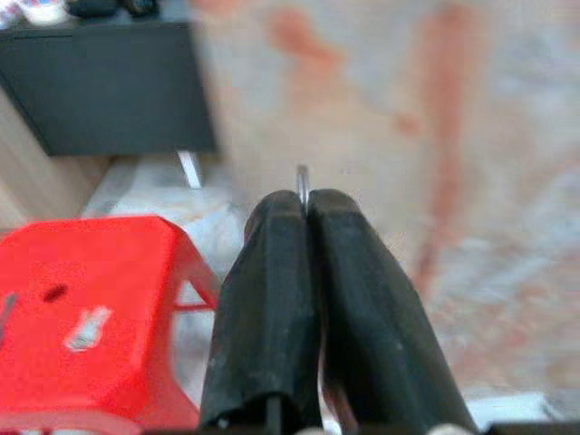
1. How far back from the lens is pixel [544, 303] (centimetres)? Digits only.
34.4
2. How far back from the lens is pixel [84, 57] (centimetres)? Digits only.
84.7
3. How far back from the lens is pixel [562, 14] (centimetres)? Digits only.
16.9
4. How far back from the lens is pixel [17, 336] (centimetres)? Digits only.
40.8
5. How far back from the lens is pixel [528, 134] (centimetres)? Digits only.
21.3
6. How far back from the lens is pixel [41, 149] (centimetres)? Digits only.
102.4
